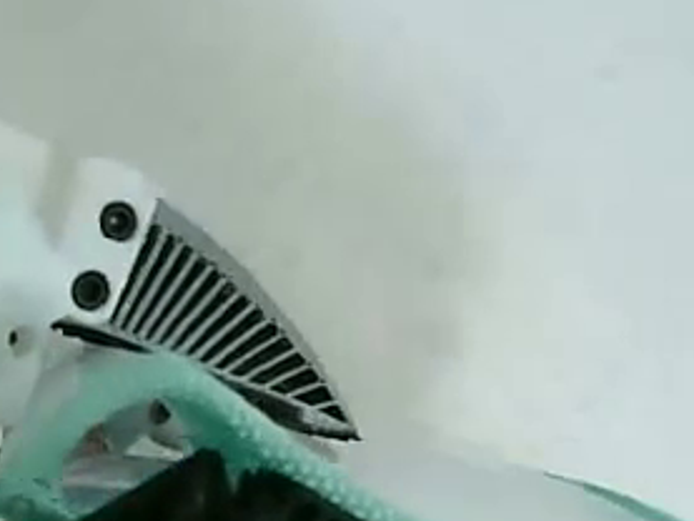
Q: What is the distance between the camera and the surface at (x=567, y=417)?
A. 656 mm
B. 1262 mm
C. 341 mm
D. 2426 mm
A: C
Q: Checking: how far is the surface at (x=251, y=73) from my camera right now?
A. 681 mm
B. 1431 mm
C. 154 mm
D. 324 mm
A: D
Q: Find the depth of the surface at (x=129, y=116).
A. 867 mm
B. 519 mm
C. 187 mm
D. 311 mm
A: D
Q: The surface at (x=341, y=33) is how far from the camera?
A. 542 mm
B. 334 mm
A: B
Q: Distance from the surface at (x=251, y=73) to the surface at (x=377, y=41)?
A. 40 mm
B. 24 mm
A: A
